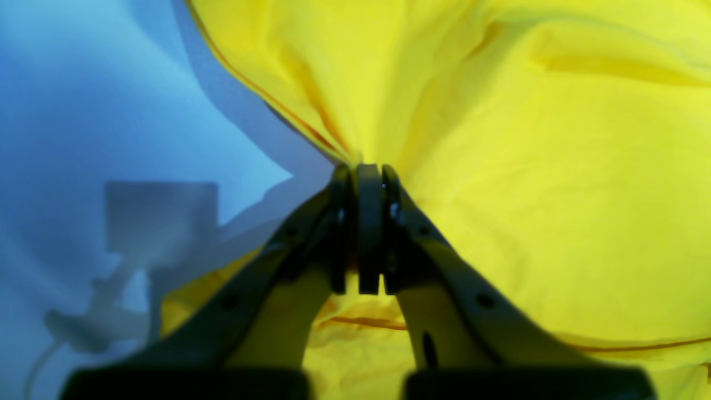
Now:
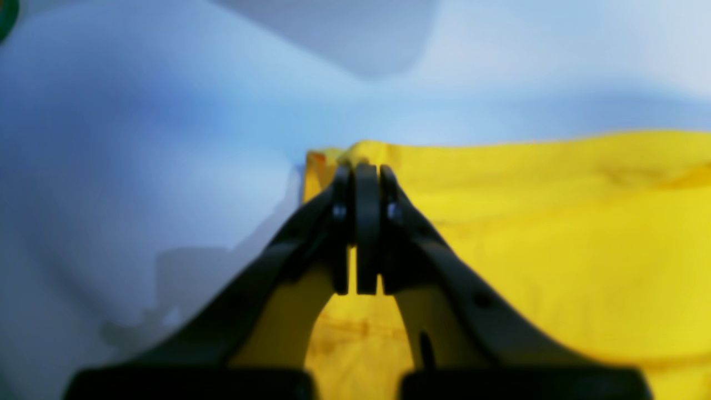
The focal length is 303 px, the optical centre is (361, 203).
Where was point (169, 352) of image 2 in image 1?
on the gripper
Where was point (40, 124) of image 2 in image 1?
out of view
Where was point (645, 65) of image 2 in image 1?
out of view
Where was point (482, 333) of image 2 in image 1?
on the gripper
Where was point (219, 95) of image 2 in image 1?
out of view
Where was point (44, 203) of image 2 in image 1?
out of view
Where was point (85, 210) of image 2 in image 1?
out of view
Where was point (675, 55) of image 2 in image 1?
out of view
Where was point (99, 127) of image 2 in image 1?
out of view
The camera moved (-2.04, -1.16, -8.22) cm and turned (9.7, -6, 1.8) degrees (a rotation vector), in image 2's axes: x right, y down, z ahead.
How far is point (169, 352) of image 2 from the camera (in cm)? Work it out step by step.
Match in image 1: it moves with the camera, so can't triangulate
Depth: about 5.2 cm
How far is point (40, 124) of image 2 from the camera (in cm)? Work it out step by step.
Match in image 1: out of view, so can't triangulate
Depth: about 21.2 cm
